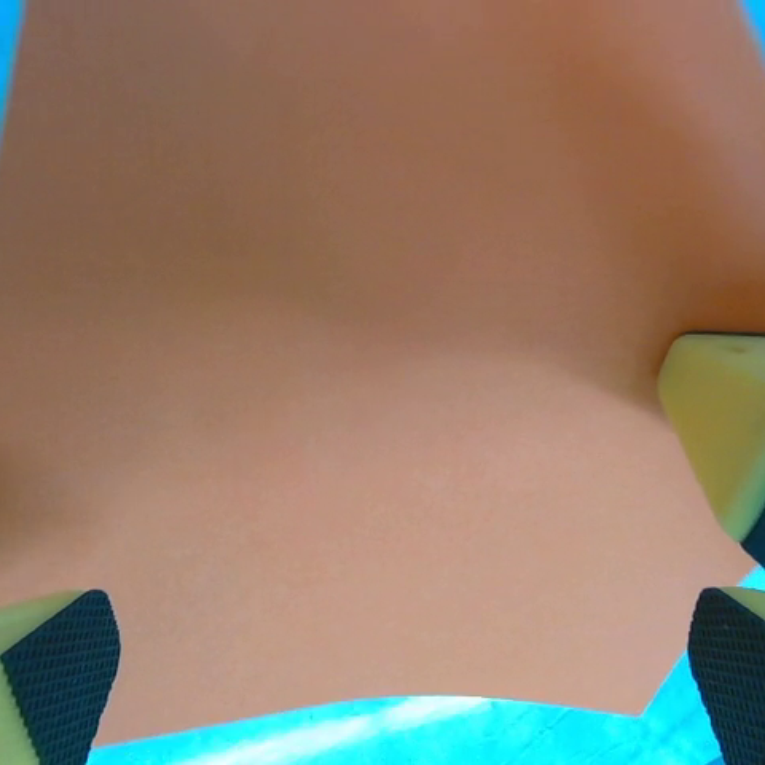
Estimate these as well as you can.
How far off are the gripper fingertips from the paper located at 373,319?
5.8 centimetres
